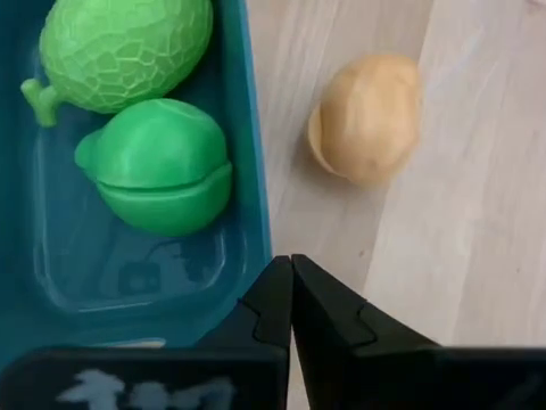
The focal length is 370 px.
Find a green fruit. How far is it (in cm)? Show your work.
Pixel: (121, 46)
Edge pixels: (42, 63), (197, 63)
Apparent span = 197 - 42 = 155 px
Physical span ~ 5.6 cm
Distance from the camera = focal length * physical span / apparent span = 370 * 5.6 / 155 = 13.4 cm
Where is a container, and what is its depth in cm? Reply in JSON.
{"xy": [65, 279], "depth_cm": 15.3}
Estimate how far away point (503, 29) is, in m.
0.192
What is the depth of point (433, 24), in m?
0.188
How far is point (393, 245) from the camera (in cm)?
17.2
